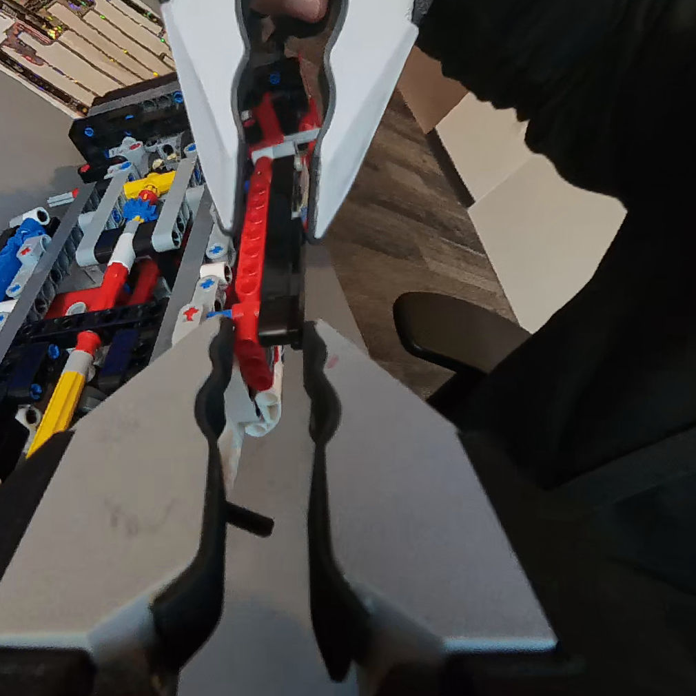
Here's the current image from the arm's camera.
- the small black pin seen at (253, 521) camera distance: 137 millimeters.
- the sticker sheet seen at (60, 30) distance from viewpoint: 358 millimeters.
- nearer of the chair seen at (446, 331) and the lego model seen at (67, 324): The lego model.
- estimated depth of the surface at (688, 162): 351 millimeters.
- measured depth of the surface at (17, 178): 264 millimeters.
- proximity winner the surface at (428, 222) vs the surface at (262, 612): The surface at (262, 612).
